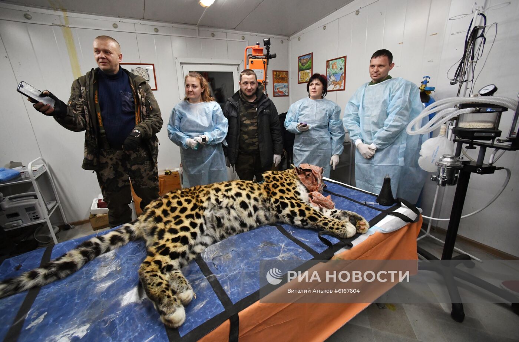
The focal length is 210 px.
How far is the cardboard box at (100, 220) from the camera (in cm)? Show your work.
Endpoints: (89, 222), (108, 222)
True size ≈ 28.2 cm
Size in the image = 108 - 89 = 19 px
Depth = focal length · true size / size in the image = 210 · 28.2 / 19 = 311.7 cm
